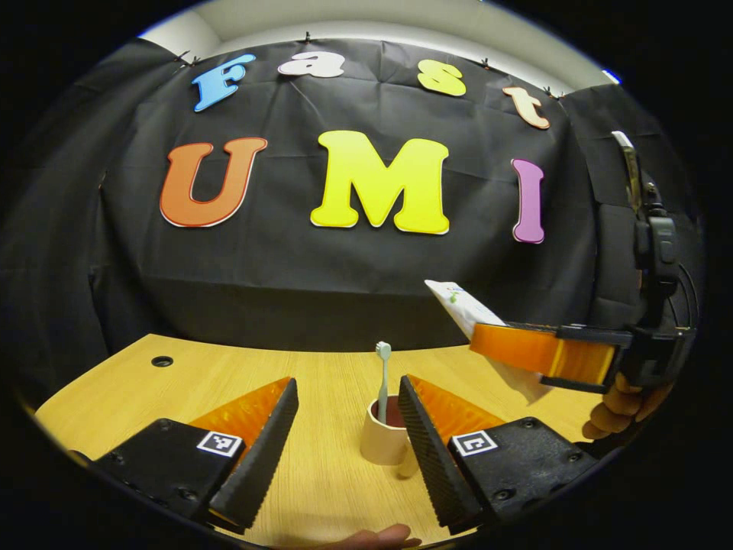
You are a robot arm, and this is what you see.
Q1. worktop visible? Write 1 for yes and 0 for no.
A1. 1

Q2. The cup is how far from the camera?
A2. 189 millimeters

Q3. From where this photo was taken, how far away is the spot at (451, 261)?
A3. 549 millimeters

